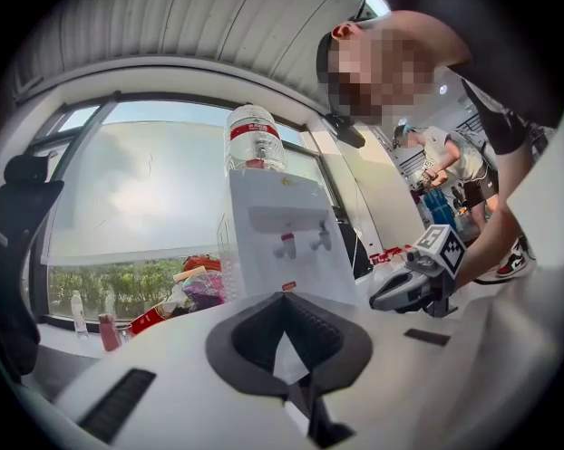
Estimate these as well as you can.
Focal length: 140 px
Question: How far from pixel (328, 271) is pixel (205, 110) (m)? Round it.
Answer: 1.86

Question: From pixel (206, 238), how far is pixel (297, 129) (m)? Round it.
Answer: 2.04

Question: Under 1.1 m from the camera, pixel (297, 129)? (yes/no)
Answer: no

Question: Which one's further back, pixel (328, 271) or pixel (398, 183)?
Answer: pixel (398, 183)

Question: What depth would a depth sensor at the camera report for pixel (212, 236) (m)? Round it.
Answer: 0.78

Question: Determine the distance from pixel (398, 183) to pixel (361, 236). (Unit: m) Round it.
Answer: 0.62

Question: How far does pixel (206, 238) lie from the point of view of this shot (m)? Round it.
Answer: 0.76

